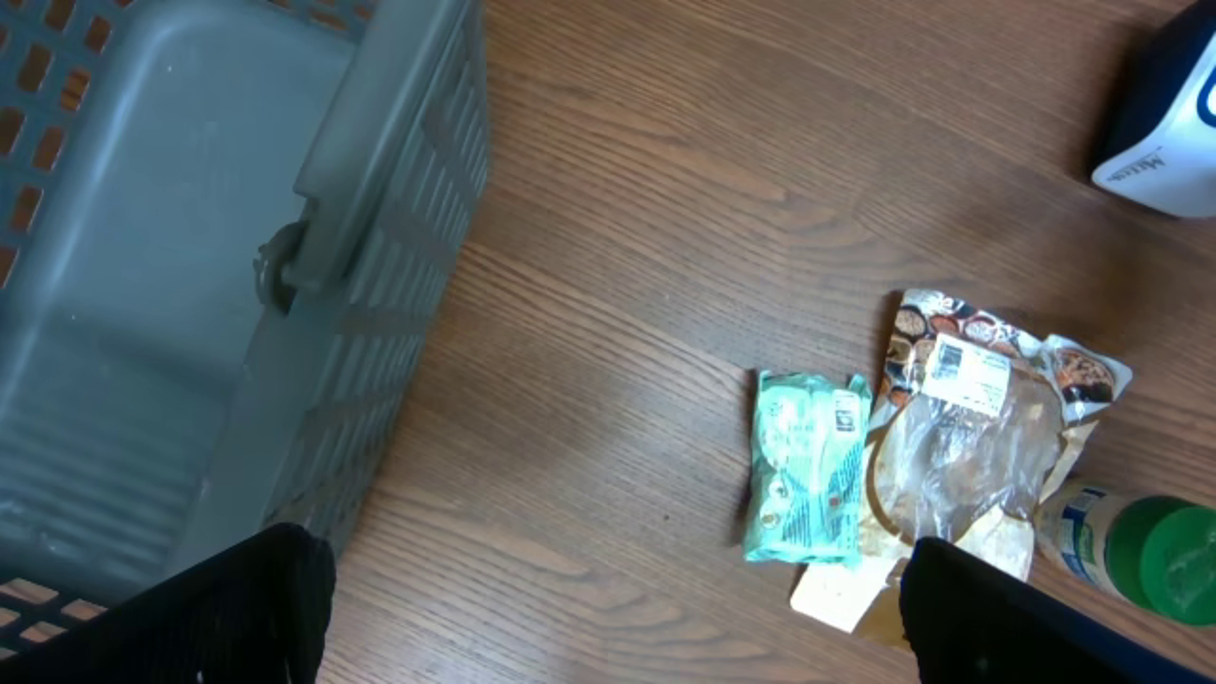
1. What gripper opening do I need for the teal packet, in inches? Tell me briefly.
Close to 2.7 inches.
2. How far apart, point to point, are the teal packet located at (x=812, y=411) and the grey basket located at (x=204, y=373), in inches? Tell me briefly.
I'd say 14.8 inches.
